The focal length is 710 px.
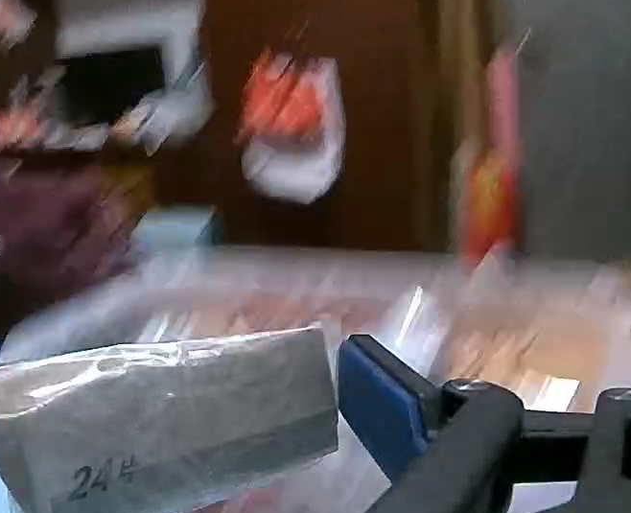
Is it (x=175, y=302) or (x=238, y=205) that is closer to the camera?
(x=175, y=302)

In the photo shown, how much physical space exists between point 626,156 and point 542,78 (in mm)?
439

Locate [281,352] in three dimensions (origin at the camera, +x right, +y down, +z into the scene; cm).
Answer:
(-0.6, 1.8, 13.4)

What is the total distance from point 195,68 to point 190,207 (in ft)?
2.373

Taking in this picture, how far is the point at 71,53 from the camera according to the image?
326.7cm

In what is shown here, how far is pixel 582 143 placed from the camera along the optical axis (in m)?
2.555

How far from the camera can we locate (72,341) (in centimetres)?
35.8

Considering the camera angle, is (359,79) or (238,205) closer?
(359,79)

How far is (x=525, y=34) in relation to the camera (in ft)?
8.266

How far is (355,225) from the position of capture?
101.43 inches

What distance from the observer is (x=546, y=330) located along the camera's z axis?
0.395 meters

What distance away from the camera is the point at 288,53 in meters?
2.513

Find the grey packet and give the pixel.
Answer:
(152, 433)

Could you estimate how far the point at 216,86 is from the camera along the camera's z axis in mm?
2641

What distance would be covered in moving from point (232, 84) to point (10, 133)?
1168 millimetres

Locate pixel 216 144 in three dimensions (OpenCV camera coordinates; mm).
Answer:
(-377, -429, 2694)

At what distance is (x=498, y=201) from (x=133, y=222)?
1.450 m

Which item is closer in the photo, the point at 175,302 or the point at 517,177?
the point at 175,302
